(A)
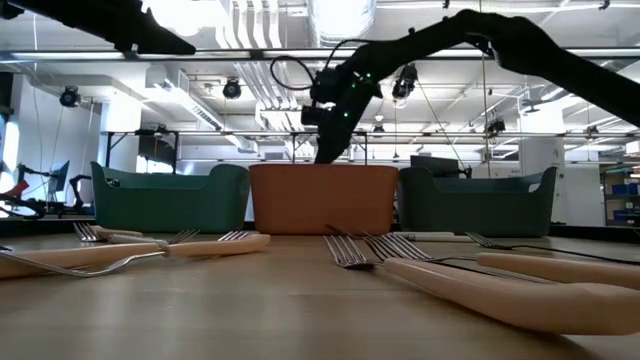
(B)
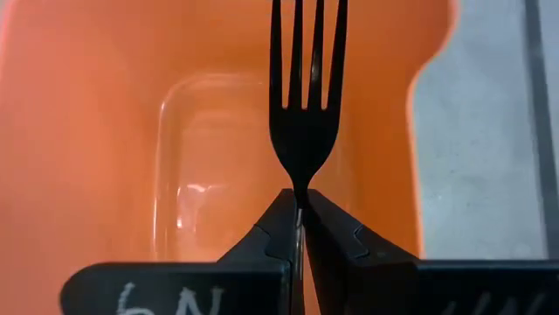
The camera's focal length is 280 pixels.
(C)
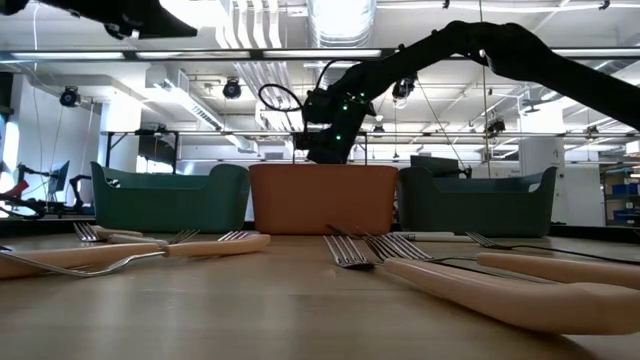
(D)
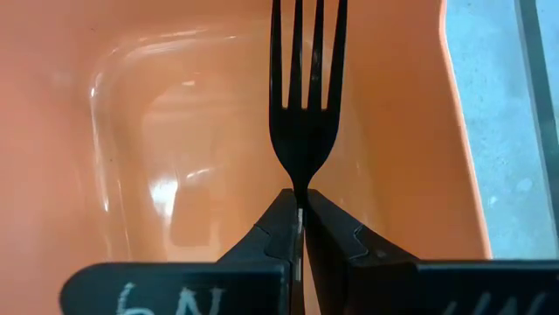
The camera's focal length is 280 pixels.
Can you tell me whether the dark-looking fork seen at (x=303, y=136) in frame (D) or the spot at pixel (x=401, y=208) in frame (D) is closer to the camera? The dark-looking fork seen at (x=303, y=136) in frame (D).
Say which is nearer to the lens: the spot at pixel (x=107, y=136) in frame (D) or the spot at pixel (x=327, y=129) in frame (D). The spot at pixel (x=327, y=129) in frame (D).
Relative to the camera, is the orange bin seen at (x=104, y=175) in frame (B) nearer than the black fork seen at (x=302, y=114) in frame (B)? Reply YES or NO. NO.
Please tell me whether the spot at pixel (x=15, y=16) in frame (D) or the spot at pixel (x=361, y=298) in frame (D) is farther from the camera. The spot at pixel (x=15, y=16) in frame (D).
